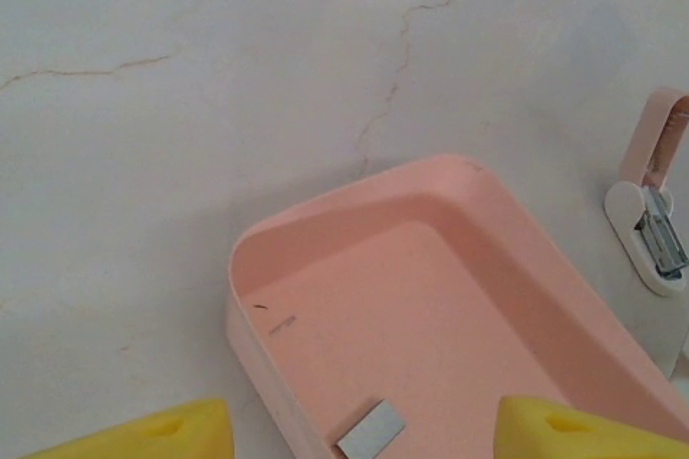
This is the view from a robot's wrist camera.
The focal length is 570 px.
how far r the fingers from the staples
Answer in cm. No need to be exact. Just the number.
12

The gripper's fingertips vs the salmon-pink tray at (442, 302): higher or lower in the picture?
lower

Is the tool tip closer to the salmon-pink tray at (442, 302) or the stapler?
salmon-pink tray

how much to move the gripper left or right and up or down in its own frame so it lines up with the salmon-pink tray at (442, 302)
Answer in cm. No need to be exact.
right: 4, then down: 7

